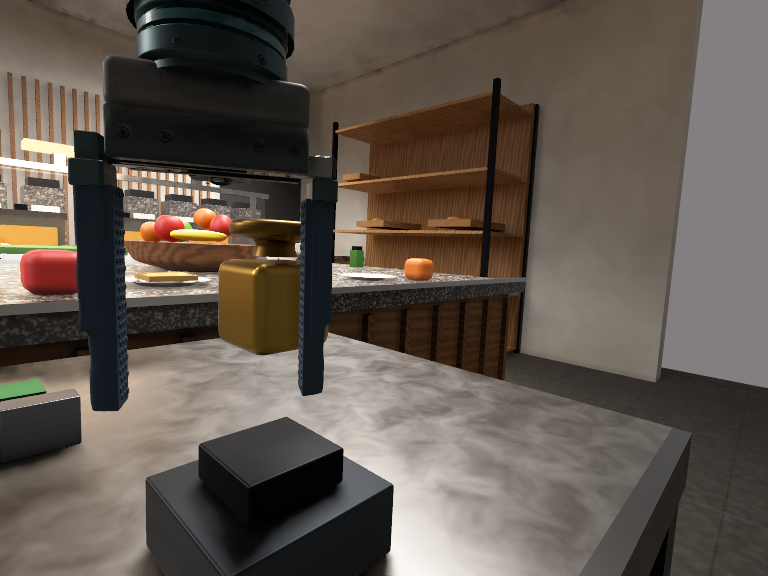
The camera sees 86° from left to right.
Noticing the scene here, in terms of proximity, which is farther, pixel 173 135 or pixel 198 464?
pixel 198 464

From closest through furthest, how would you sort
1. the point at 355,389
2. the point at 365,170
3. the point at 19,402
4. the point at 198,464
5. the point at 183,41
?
the point at 183,41
the point at 198,464
the point at 19,402
the point at 355,389
the point at 365,170

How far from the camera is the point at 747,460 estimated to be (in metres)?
2.234

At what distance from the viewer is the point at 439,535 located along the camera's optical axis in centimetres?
30.7

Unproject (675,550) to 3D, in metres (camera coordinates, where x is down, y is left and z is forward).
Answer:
(0.966, -1.073, 1.516)

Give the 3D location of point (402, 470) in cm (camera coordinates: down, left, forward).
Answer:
(17.4, -1.8, 39.4)

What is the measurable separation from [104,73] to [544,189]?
445.9 centimetres

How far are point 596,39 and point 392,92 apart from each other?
2547 millimetres

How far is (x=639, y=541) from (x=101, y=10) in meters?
6.239

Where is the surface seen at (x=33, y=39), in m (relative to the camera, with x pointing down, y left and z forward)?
(-2.678, 3.778, 4.439)

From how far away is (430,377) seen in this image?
68.3 cm

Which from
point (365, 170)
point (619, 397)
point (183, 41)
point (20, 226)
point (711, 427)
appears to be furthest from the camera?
point (365, 170)

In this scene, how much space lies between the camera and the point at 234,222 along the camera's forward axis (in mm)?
244

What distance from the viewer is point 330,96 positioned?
20.975 ft

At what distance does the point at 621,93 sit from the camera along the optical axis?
3662 mm

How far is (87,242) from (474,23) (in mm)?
5233

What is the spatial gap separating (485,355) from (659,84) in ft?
10.030

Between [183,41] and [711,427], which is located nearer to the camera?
[183,41]

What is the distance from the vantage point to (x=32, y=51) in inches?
174.90

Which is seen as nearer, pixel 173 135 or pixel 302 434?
pixel 173 135

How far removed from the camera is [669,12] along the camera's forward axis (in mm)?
3398

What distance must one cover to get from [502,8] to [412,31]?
1.015 meters

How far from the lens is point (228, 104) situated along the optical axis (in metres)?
0.175
